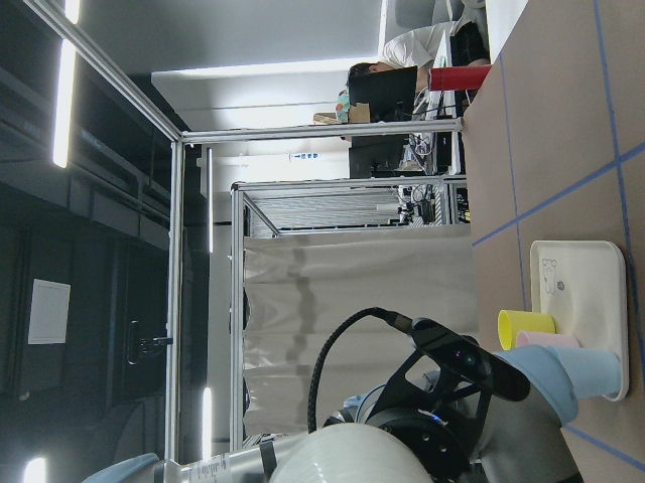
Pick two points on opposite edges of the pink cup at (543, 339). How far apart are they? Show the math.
True size ≈ 9.3 cm
Edge pixels: (517, 339), (574, 339)
Size in pixels = 574 - 517 = 57 px
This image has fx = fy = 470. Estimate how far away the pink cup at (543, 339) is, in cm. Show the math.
Distance from the camera = focal length * true size / size in pixels = 470 * 9.3 / 57 = 76.7 cm
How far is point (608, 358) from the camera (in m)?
0.64
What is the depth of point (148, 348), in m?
1.42
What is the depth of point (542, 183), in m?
0.88
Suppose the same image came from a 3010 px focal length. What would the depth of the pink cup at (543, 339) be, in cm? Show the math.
Distance from the camera = focal length * true size / size in pixels = 3010 * 9.3 / 57 = 491.1 cm
